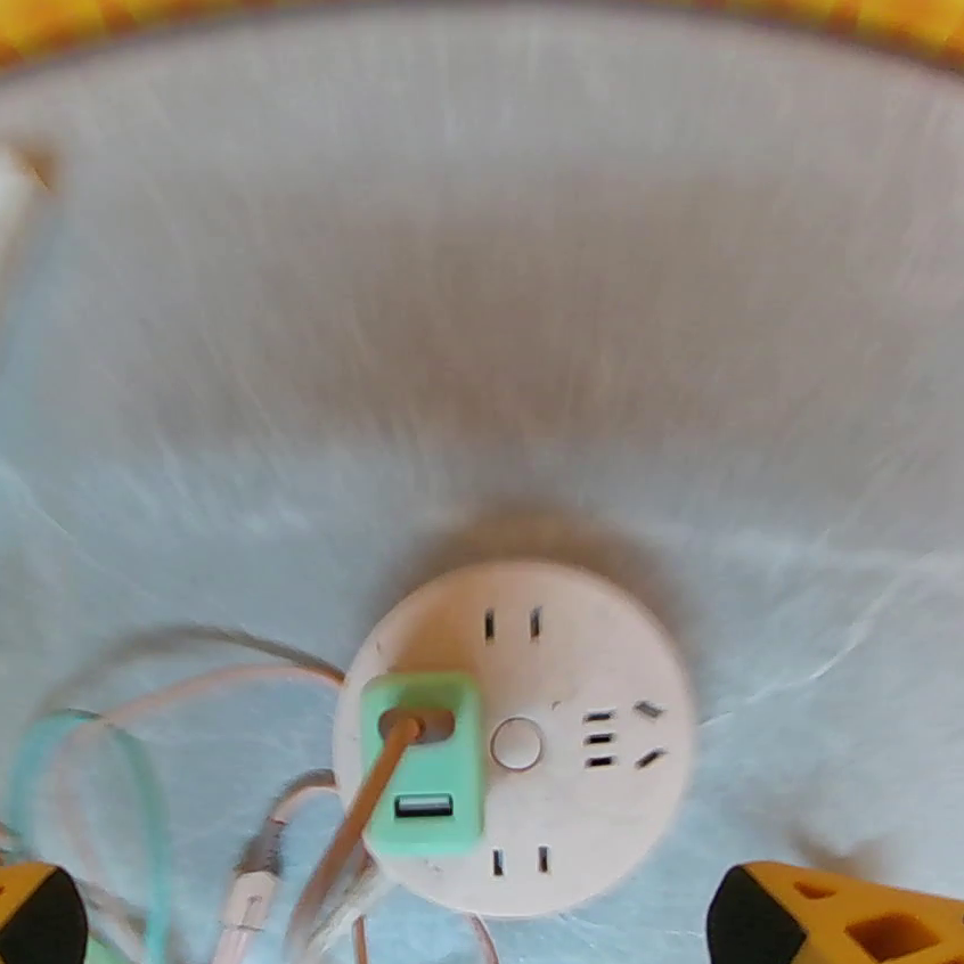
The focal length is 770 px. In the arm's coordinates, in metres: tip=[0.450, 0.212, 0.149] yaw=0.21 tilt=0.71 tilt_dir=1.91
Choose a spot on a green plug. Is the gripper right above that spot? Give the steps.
Green plug: at (425, 764)
Going straight down, the gripper lands at: (428, 798)
Gap right in the image ≈ -0.001 m
Gap up in the image ≈ 0.009 m
Image right, in the arm's axes = (cos(yaw), sin(yaw)) = (cos(0.21), sin(0.21)) = (0.978, 0.208)
Image up, in the arm's axes = (-sin(yaw), cos(yaw)) = (-0.208, 0.978)
Move = gap right × image right + gap up × image up = -0.001 × (0.978, 0.208) + 0.009 × (-0.208, 0.978) = (-0.003, 0.009) m
New position = tip + move = (0.450, 0.212) + (-0.003, 0.009) = (0.447, 0.221) m
Length of the move = √((-0.003)² + 0.009²) = 0.009 m
Lined up (within 0.02 m)? 0.009 < 0.02, so yes
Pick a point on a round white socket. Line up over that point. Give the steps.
Round white socket: at (568, 667)
Going straight down, the gripper lands at: (428, 798)
Gap right in the image ≈ 0.038 m
Gap up in the image ≈ 0.033 m
Image right, in the arm's axes = (cos(yaw), sin(yaw)) = (cos(0.21), sin(0.21)) = (0.978, 0.208)
Image up, in the arm's axes = (-sin(yaw), cos(yaw)) = (-0.208, 0.978)
Move = gap right × image right + gap up × image up = 0.038 × (0.978, 0.208) + 0.033 × (-0.208, 0.978) = (0.030, 0.040) m
New position = tip + move = (0.450, 0.212) + (0.030, 0.040) = (0.480, 0.252) m
Length of the move = √(0.030² + 0.040²) = 0.050 m
Lined up to begin with (within 0.02 m)? 0.050 ≥ 0.02, so no
